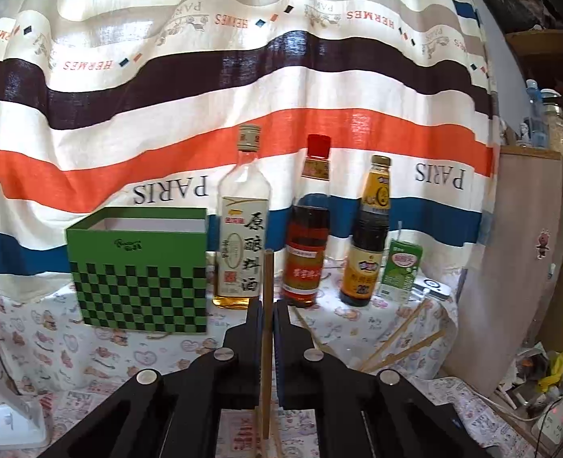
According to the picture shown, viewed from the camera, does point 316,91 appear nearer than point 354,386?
No

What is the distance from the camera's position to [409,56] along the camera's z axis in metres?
0.331

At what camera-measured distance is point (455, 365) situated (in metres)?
0.403

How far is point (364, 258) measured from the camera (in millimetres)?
370

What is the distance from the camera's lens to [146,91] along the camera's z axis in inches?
9.25

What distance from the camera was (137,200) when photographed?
34.4 centimetres

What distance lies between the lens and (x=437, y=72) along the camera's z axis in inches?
12.85

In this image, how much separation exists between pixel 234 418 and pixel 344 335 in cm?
22.0

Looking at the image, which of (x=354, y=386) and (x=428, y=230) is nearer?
(x=354, y=386)

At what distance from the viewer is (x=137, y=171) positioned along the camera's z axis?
0.986ft

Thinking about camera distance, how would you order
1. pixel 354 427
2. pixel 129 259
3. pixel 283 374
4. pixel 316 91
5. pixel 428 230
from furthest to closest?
pixel 428 230 → pixel 316 91 → pixel 129 259 → pixel 283 374 → pixel 354 427

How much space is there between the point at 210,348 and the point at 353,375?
0.300 metres

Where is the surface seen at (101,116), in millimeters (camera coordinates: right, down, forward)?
(-231, -152, 236)

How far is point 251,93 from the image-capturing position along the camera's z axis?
338 mm

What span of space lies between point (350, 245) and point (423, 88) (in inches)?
13.22

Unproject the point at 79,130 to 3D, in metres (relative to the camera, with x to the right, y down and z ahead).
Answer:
(-0.271, -0.141, 0.234)

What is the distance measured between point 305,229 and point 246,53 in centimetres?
29.3

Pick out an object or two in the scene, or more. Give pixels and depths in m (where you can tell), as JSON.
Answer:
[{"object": "green checkered box", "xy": [140, 272], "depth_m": 0.237}, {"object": "single wooden chopstick", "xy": [265, 335]}, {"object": "small green carton", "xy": [402, 272], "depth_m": 0.410}, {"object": "striped curtain", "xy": [184, 93], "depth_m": 0.270}]
